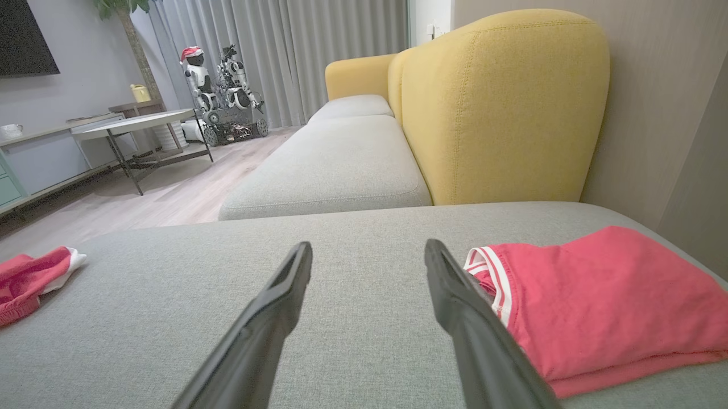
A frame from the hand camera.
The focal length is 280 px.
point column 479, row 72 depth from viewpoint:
20.0 in.
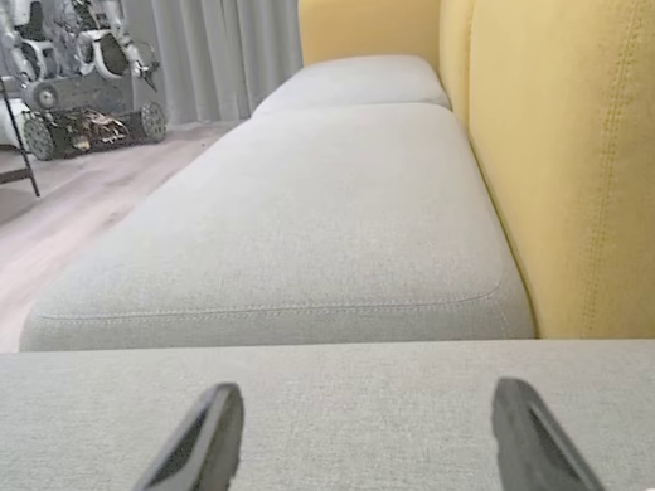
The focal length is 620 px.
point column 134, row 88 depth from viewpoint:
141.0 in.
